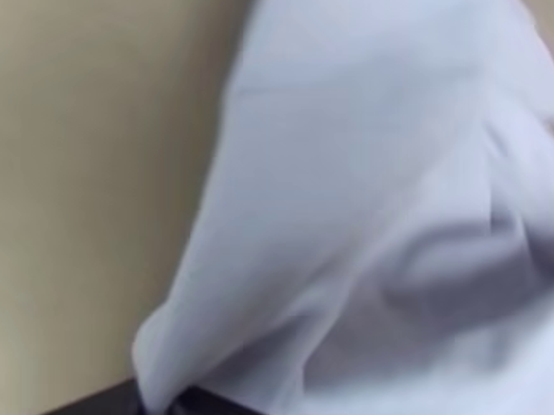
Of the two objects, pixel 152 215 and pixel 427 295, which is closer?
pixel 152 215

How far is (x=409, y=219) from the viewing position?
0.243 meters

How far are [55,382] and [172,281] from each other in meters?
0.052

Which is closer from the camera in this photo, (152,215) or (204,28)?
(152,215)

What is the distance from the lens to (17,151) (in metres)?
0.184

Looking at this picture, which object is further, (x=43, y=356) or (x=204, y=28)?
(x=204, y=28)

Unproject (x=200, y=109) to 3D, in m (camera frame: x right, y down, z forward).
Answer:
(-0.029, -0.039, 0.223)

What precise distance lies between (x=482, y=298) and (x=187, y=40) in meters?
0.171

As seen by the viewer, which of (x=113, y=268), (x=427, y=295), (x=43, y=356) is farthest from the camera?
(x=427, y=295)

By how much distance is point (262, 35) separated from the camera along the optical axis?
0.842 feet

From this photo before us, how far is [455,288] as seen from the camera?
0.240m

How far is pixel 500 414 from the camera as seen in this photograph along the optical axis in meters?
0.222

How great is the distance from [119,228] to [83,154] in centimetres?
3.1

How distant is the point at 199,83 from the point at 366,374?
5.17 inches

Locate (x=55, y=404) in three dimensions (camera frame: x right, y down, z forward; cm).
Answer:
(-6.5, 5.9, 15.5)

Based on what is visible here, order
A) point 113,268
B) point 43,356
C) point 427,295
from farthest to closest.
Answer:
point 427,295 > point 113,268 > point 43,356

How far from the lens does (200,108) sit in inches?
8.79

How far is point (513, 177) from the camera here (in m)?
0.283

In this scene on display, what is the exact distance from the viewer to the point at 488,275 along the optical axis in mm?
252

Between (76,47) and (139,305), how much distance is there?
108mm

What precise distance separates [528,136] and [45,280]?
0.847ft

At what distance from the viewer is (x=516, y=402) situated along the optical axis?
0.227 m

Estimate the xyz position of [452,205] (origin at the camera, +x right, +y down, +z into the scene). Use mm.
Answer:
(82, -1, 258)
